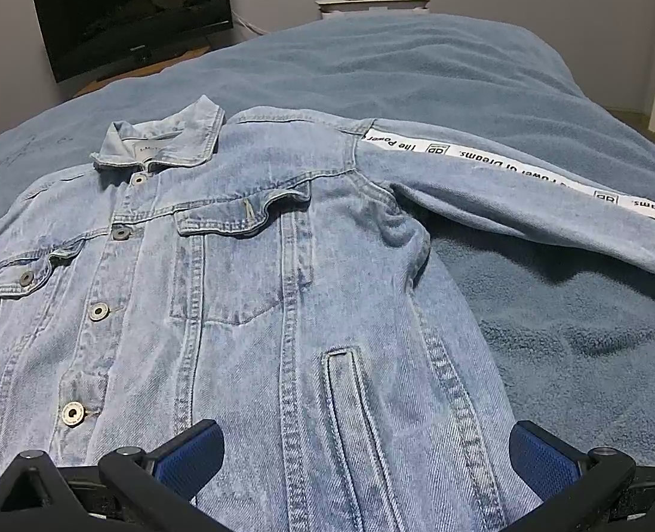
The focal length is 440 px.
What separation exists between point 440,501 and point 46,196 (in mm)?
544

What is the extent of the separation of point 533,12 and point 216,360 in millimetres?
2270

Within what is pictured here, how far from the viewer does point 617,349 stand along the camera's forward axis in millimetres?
209

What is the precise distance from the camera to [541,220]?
23.5 cm

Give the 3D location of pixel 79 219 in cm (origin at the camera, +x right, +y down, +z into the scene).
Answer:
(-25.6, -5.4, 41.0)

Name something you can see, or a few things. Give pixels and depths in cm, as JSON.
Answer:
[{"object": "bed", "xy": [633, 380], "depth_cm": 19.3}]

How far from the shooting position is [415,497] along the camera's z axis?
0.16 metres

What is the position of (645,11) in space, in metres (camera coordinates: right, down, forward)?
(1.728, -1.544, 1.760)

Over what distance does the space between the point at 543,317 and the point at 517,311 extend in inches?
0.61

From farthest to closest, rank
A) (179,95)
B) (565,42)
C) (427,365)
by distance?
(565,42)
(179,95)
(427,365)

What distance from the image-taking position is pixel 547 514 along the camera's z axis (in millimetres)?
59

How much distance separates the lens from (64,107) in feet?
2.79

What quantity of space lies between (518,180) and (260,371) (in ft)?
0.65

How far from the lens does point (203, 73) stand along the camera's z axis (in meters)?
0.77

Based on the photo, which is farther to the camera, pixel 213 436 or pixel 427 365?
pixel 427 365

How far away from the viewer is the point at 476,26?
0.69 metres

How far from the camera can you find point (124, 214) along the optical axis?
1.276ft

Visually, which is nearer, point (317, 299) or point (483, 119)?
point (317, 299)
